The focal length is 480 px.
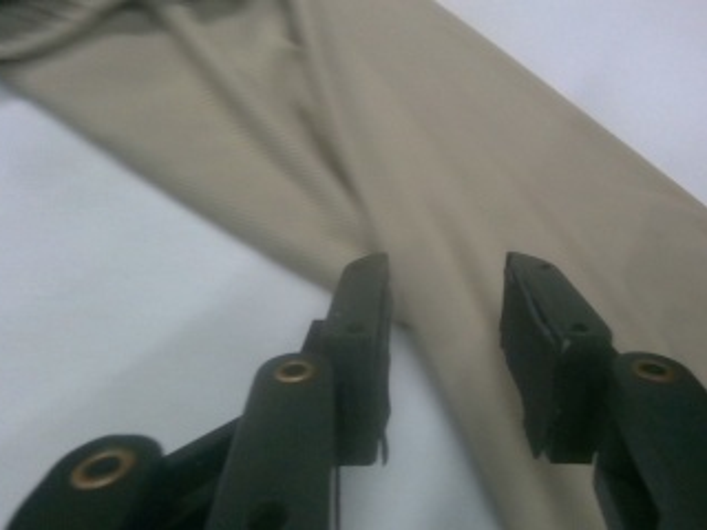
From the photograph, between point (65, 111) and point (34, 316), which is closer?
point (34, 316)

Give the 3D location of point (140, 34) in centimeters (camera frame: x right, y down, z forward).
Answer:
(-7.4, -8.1, 17.5)

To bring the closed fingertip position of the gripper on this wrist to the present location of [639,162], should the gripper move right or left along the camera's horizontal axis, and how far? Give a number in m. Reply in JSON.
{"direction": "right", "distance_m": 0.107}

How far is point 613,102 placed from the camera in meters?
0.22

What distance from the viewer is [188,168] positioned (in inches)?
6.01

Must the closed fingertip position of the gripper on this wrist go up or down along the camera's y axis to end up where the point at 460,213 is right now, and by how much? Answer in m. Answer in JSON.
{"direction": "up", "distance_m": 0.025}

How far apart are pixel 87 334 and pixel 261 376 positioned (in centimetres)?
7.5

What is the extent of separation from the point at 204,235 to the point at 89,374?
0.05 meters

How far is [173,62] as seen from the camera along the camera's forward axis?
6.75 inches

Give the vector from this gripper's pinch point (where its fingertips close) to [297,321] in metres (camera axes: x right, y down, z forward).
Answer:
(-0.036, 0.008, 0.024)

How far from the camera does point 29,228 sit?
0.13 m

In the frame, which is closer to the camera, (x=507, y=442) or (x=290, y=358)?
(x=290, y=358)

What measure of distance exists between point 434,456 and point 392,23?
0.593 ft

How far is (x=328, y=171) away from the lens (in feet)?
0.53

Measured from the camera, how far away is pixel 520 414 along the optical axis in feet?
0.37

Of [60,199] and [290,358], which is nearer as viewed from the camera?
[290,358]

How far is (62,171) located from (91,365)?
0.06 m

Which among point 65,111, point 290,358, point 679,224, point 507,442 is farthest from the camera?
point 679,224

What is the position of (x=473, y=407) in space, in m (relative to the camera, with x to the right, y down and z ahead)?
(0.029, 0.034, 0.112)

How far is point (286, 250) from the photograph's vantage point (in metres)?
0.14

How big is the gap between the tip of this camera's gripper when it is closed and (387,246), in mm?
33

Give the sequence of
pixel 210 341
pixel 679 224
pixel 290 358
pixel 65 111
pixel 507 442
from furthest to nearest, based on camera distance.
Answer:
pixel 679 224 > pixel 65 111 > pixel 210 341 > pixel 507 442 > pixel 290 358

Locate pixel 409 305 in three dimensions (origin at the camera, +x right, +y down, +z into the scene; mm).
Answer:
(15, 11, 128)

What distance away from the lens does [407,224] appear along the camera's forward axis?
14.9 cm

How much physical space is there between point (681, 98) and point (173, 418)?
281mm

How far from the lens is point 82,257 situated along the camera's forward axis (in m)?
0.13

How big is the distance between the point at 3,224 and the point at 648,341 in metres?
0.20
